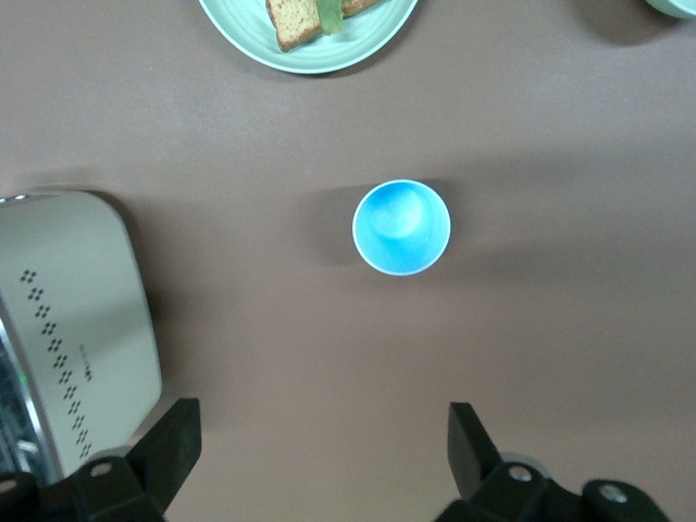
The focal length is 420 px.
point (215, 400) z-depth: 481 millimeters
point (64, 451) camera range: 308 millimeters
point (177, 314)–point (215, 400) distance: 111 millimeters
more remote of point (475, 448) and point (536, 187): point (536, 187)
point (169, 63) vs point (177, 314) closest: point (169, 63)
point (64, 451) to point (536, 187) straight line: 452 millimeters
